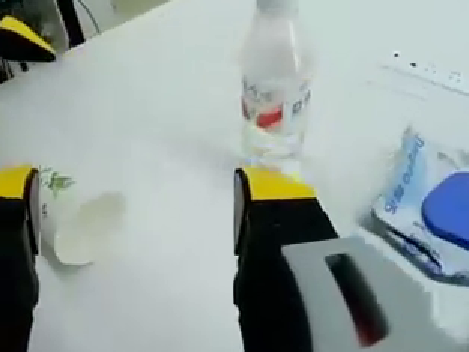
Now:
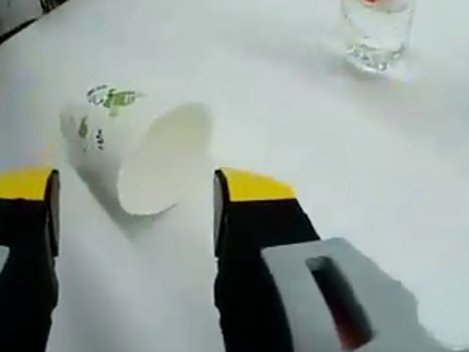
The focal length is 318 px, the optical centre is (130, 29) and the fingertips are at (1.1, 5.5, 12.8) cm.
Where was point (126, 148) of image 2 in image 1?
[62, 220]
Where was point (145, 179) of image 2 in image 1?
[74, 241]
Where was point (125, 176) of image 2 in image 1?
[60, 239]
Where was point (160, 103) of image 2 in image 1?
[87, 189]
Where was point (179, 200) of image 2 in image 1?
[100, 257]
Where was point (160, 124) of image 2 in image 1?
[86, 206]
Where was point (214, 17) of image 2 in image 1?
[144, 112]
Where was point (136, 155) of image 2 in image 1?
[69, 225]
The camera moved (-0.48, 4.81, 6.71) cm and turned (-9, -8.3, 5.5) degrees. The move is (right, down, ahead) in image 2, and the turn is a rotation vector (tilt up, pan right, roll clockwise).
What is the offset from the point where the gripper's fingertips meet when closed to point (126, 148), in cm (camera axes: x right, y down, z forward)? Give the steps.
In image 1: (62, 220)
Lens distortion: too large to triangulate
Estimated depth: about 14.5 cm
Right of the camera: about -0.2 cm
Down from the camera: about 5.7 cm
From the fingertips = (right, down, depth) - fingertips = (-0.2, 5.7, 14.5) - (1.1, 5.5, 12.8) = (-1.3, 0.2, 1.7) cm
Between the fingers? no
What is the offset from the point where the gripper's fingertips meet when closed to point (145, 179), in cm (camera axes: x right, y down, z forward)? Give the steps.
In image 1: (74, 241)
Lens distortion: too large to triangulate
Estimated depth: about 15.3 cm
Right of the camera: about 0.8 cm
Down from the camera: about 7.9 cm
From the fingertips = (right, down, depth) - fingertips = (0.8, 7.9, 15.3) - (1.1, 5.5, 12.8) = (-0.3, 2.4, 2.5) cm
Between the fingers? no
